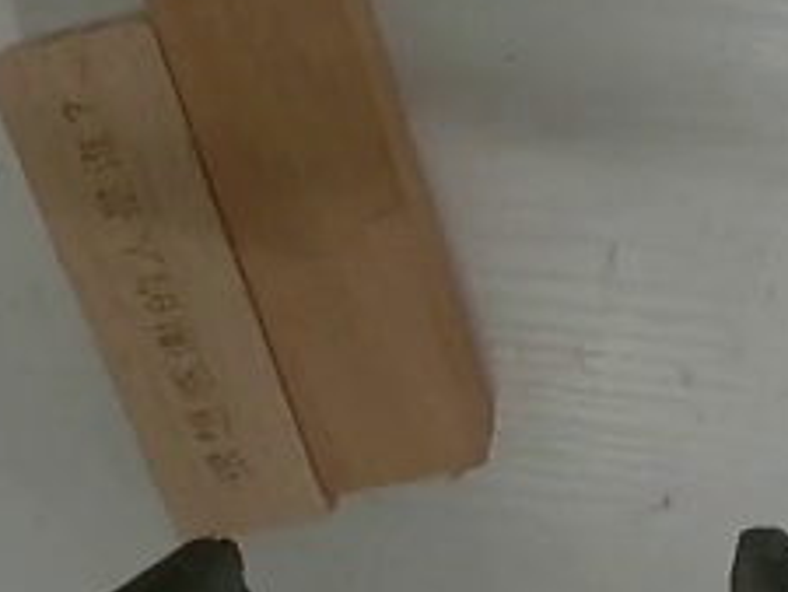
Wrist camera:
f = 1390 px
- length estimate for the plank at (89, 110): 7.4 centimeters
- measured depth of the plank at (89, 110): 17.7 centimeters
